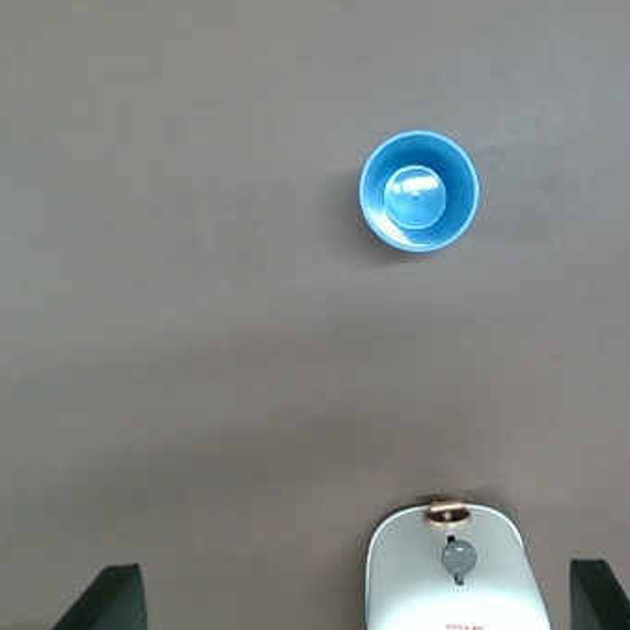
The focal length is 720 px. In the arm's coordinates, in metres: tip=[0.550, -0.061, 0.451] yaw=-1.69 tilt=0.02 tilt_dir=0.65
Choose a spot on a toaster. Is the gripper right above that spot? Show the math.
Toaster: pixel (459, 627)
Going straight down, the gripper lands at: (394, 327)
Error right in the picture ≈ 0.044 m
Error up in the picture ≈ -0.187 m
Picture right, in the arm's axes = (cos(yaw), sin(yaw)) = (cos(-1.69), sin(-1.69)) = (-0.119, -0.993)
Picture up, in the arm's axes = (-sin(yaw), cos(yaw)) = (0.993, -0.119)
Move = error right × picture right + error up × picture up = 0.044 × (-0.119, -0.993) + (-0.187) × (0.993, -0.119) = (-0.191, -0.021) m
Target = tip + move = (0.550, -0.061) + (-0.191, -0.021) = (0.359, -0.082) m
Distance to move = √((-0.191)² + (-0.021)²) = 0.192 m
Lined up (within 0.02 m)? 0.192 ≥ 0.02, so no
